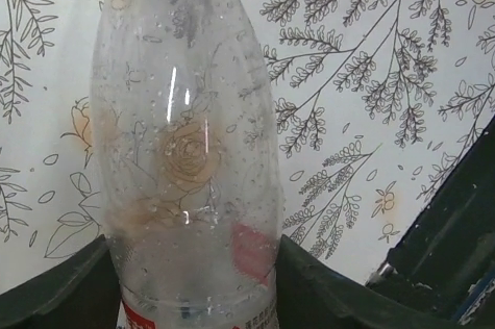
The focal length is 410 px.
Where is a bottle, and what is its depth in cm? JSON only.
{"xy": [184, 131], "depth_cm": 14.0}
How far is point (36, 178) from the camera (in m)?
0.158
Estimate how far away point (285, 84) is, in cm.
16.4
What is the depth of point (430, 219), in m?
0.200
